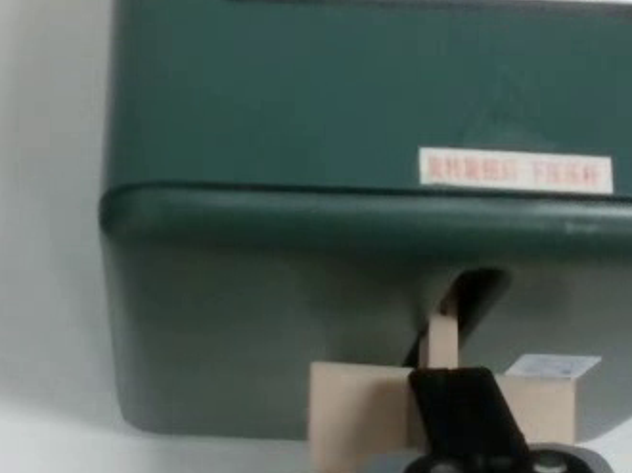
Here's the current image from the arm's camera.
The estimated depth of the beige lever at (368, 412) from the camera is 212 mm.
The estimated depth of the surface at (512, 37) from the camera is 190 mm.
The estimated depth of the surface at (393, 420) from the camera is 211 mm.
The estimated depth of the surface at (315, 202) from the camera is 177 mm.
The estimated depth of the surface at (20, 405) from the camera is 315 mm.
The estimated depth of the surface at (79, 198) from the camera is 340 mm.
